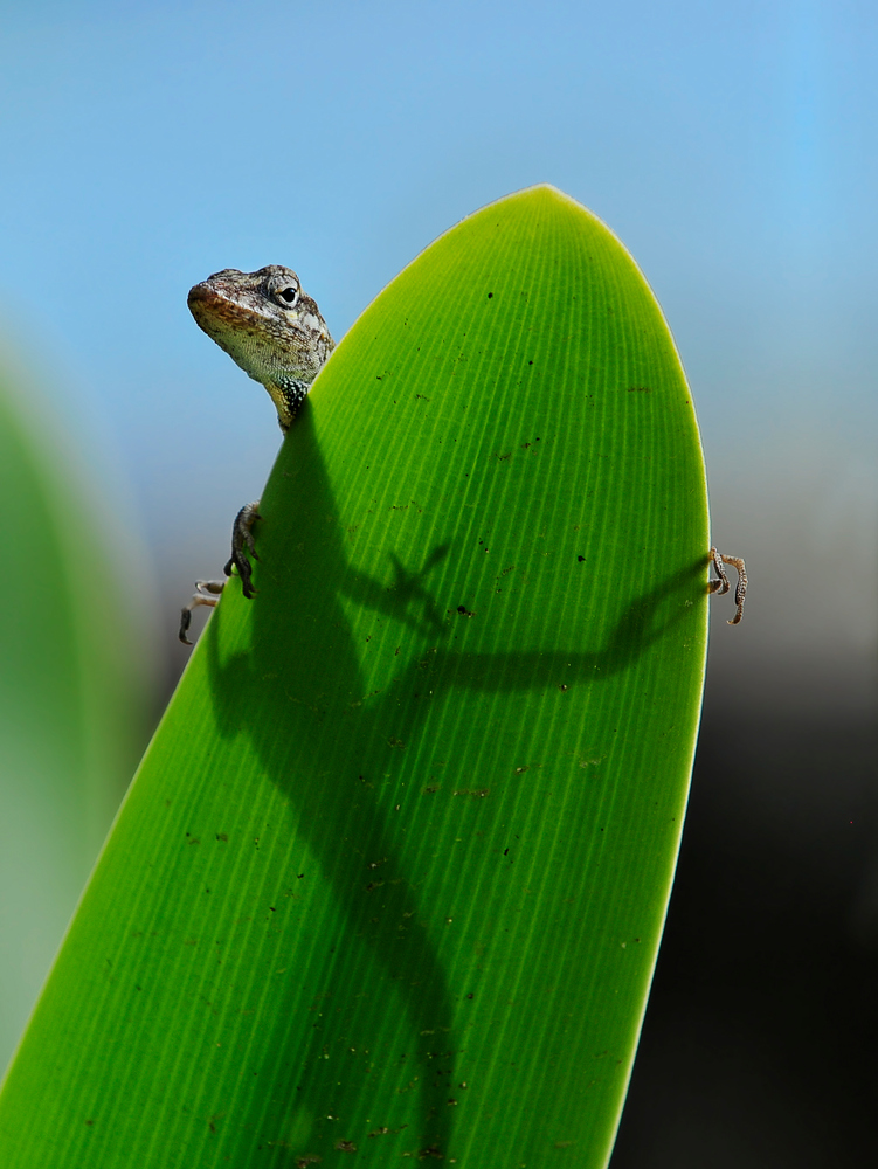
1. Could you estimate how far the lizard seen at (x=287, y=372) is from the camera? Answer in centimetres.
7.3 centimetres.
